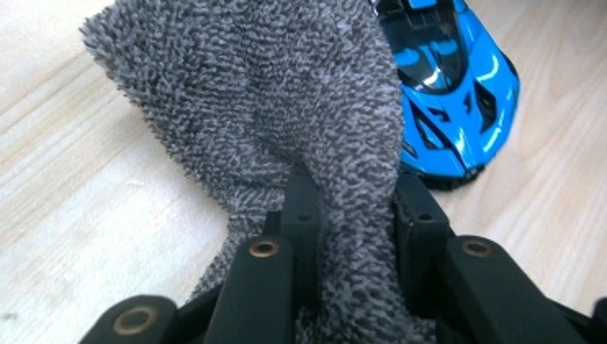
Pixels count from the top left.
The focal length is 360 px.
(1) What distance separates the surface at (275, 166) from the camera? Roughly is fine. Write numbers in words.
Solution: Ten centimetres.
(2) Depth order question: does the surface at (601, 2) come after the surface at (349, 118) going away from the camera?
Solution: Yes.
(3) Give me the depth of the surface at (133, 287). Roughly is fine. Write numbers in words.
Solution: Eleven centimetres.
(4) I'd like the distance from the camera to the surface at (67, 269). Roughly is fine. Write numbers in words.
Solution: Eleven centimetres.
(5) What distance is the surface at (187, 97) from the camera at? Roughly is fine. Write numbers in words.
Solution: Nine centimetres.
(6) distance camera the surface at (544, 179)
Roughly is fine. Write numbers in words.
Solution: Fifteen centimetres.
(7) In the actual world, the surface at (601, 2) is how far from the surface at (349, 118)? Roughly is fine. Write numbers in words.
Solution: Twenty-two centimetres.
